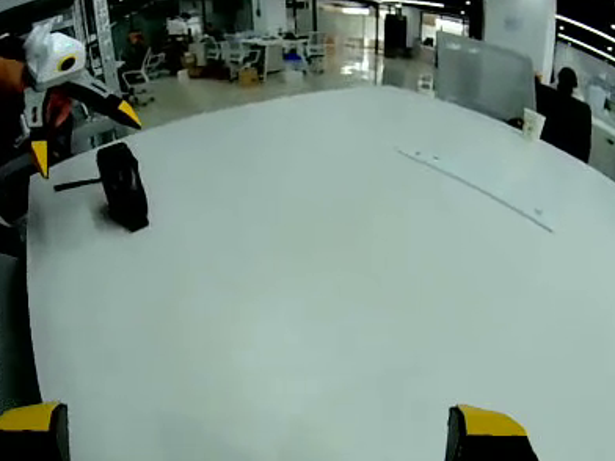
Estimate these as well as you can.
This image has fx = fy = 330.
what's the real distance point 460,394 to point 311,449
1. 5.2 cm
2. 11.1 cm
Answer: 2
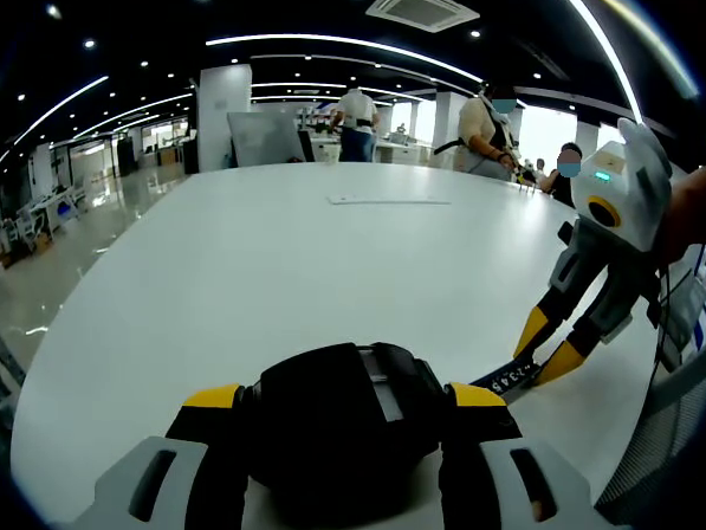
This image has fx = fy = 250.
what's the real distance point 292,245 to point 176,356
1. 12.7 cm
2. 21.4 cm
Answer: 2
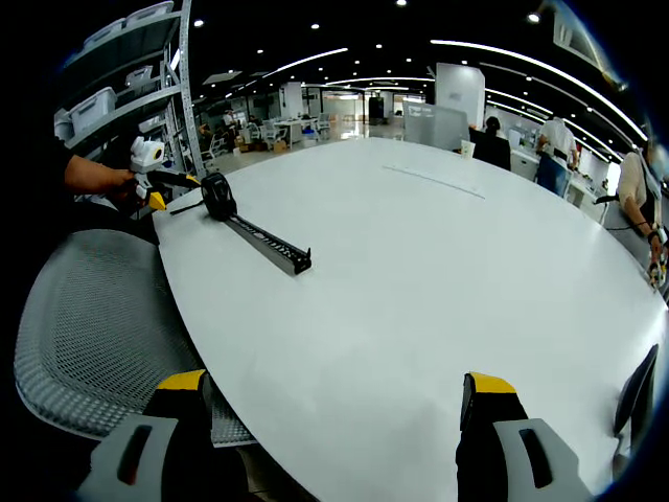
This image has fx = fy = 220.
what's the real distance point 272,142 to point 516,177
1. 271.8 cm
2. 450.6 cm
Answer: 2
